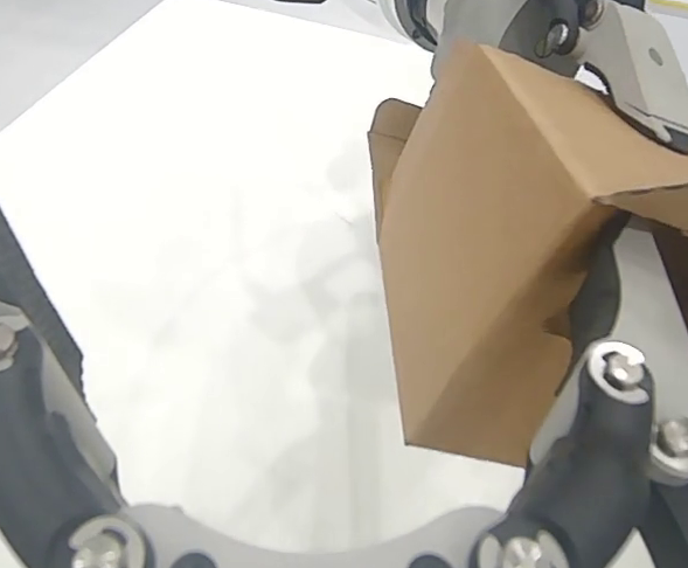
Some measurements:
Tell me how far into the scene the point at (152, 132) sits, measured from the camera. Roughly is fine.
Answer: It's roughly 18 inches from the lens.
Do you think the point at (245, 187) or the point at (252, 40) is closer to the camera?
Answer: Looks like the point at (245, 187).
How far off is the point at (301, 246) from whoever took this picture? Roughly is fine.
Answer: 16 inches.
camera to the point at (627, 401) distance pls
Roughly is fine.
Answer: About 3 inches from the camera.
How far is the point at (349, 381) from me, looking through this camera? Roughly is fine.
Answer: The point at (349, 381) sits about 14 inches away.
Distance, the point at (245, 187) to the point at (152, 132)? Roughly is fine.
Answer: Looks like 4 inches.
Find the depth of the point at (655, 476). Roughly is fine.
Answer: The point at (655, 476) sits about 3 inches away.
